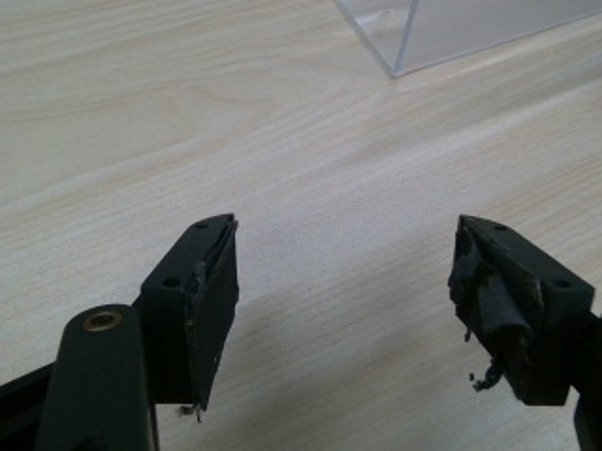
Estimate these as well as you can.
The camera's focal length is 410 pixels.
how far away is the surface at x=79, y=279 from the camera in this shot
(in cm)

12.9 cm

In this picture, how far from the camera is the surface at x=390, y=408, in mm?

112 mm

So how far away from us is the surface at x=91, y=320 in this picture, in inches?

2.6 in

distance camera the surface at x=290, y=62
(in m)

0.171 m

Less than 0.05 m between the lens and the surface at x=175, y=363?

No

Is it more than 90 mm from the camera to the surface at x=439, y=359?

Yes

